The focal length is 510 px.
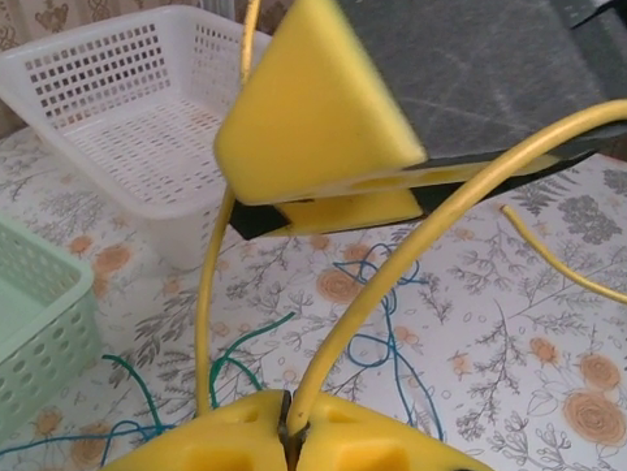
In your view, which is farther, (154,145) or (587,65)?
(154,145)

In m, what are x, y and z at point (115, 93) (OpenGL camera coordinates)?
(-0.242, 0.174, -0.601)

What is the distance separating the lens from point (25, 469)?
30.6cm

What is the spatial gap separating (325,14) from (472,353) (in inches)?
13.96

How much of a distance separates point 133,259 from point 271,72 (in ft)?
1.29

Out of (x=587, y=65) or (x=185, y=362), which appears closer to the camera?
(x=587, y=65)

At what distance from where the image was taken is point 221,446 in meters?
0.07

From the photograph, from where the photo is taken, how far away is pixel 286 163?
8.8 centimetres

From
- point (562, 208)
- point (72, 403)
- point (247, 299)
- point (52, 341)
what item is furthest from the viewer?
point (562, 208)

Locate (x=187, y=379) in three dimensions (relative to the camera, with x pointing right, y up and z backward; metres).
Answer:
(-0.091, -0.103, -0.360)

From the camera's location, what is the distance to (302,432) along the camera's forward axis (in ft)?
0.25

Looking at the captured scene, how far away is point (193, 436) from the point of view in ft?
0.24

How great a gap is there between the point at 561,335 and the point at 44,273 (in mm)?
395

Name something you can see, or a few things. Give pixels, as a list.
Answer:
- yellow cable (381, 289)

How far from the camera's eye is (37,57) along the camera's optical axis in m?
0.53

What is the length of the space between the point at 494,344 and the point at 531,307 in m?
0.05

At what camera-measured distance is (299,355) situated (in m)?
0.38

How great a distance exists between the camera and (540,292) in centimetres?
43.7
